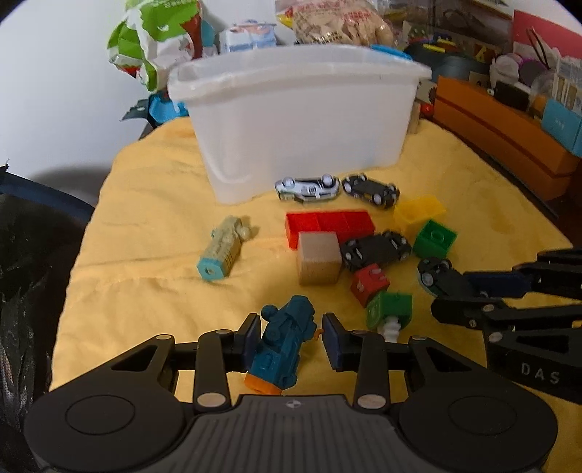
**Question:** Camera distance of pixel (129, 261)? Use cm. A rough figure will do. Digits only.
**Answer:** 23

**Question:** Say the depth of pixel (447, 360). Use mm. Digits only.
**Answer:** 77

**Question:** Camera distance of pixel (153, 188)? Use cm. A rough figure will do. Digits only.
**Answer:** 32

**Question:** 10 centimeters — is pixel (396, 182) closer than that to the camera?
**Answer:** No.

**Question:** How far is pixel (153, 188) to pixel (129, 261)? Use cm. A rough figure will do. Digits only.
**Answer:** 13

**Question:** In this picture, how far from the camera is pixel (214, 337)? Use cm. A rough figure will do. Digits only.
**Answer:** 10

